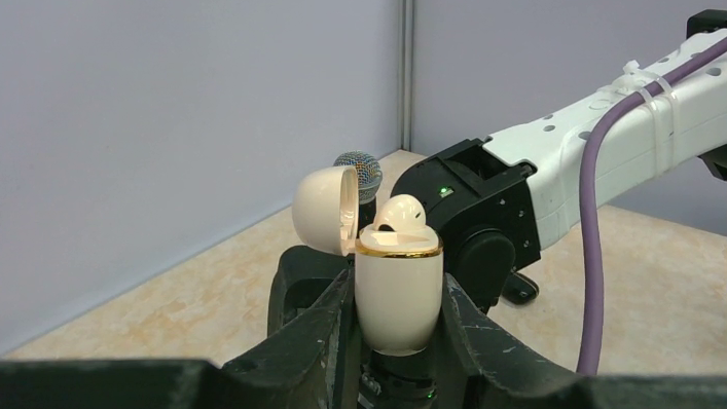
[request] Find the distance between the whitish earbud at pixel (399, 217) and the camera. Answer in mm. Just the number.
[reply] 111
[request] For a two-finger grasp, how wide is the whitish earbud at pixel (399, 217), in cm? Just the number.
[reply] 1.2
